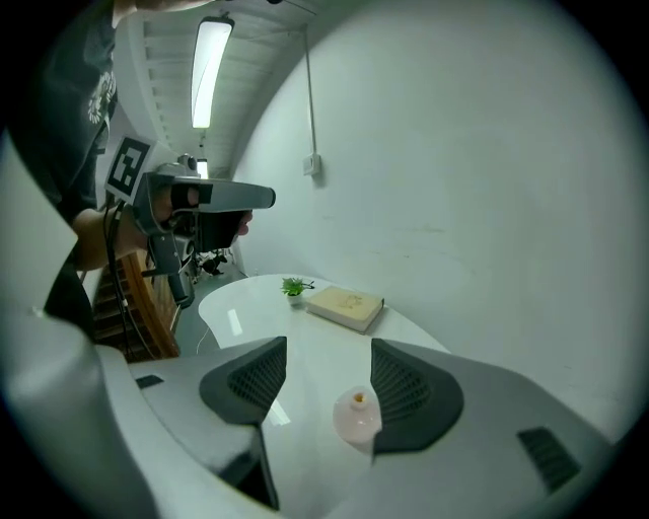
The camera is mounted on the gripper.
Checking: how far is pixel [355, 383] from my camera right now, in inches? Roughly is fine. 10 in
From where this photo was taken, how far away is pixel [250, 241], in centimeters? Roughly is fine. 204 cm
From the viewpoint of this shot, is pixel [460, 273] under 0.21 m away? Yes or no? No
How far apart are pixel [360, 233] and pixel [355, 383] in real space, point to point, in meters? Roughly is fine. 0.48 m
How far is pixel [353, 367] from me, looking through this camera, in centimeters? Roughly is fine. 29 cm
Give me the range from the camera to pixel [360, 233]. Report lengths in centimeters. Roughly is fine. 57 cm
